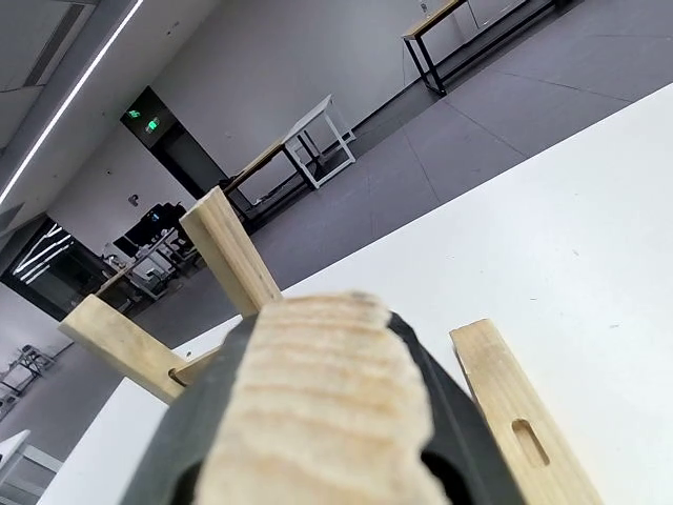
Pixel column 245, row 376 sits 6.8 cm from the camera.
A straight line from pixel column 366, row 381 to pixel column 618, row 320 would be 24.5 cm long.
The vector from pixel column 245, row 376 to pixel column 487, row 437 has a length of 5.2 cm.
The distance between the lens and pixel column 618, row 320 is 21.8 cm.
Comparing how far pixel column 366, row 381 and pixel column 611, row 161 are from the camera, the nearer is pixel column 366, row 381.
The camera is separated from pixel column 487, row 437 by 6.6 cm.
